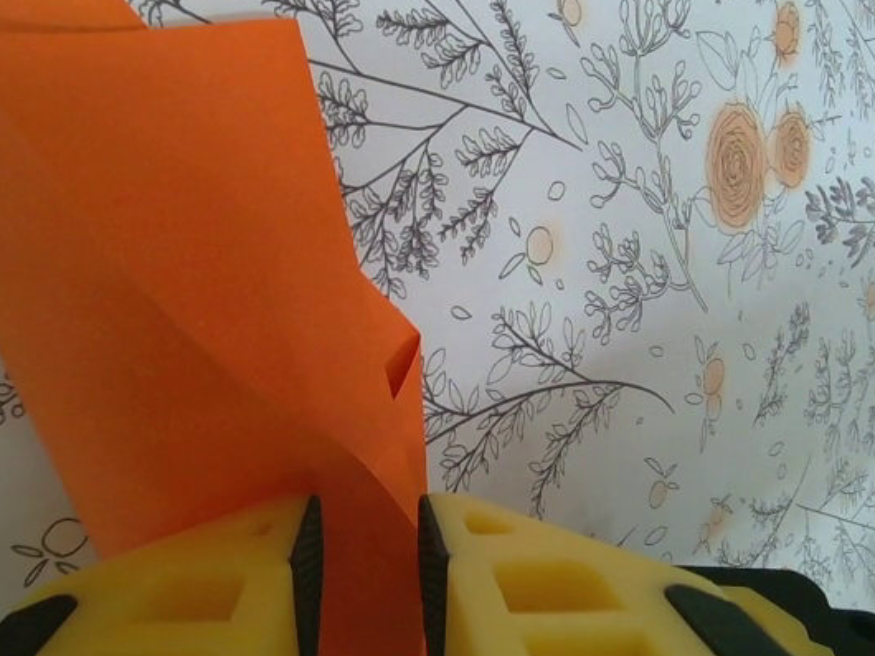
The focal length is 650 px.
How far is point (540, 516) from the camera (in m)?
0.152
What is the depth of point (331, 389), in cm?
11.1
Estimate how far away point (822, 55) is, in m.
0.232
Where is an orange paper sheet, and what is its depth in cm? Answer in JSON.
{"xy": [127, 185], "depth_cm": 9.2}
